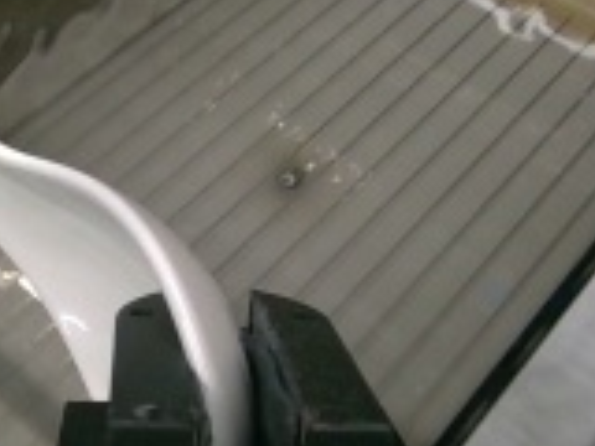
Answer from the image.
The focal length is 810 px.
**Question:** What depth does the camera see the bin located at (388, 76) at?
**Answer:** ~0.268 m

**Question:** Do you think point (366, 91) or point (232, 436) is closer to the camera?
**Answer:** point (232, 436)

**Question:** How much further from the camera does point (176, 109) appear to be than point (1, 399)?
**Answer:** ~0.065 m

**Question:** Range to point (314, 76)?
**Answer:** ~0.265 m

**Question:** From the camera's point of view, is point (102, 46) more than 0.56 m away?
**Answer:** nope

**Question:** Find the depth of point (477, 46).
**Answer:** ~0.279 m

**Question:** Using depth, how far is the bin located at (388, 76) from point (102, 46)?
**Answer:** ~0.091 m

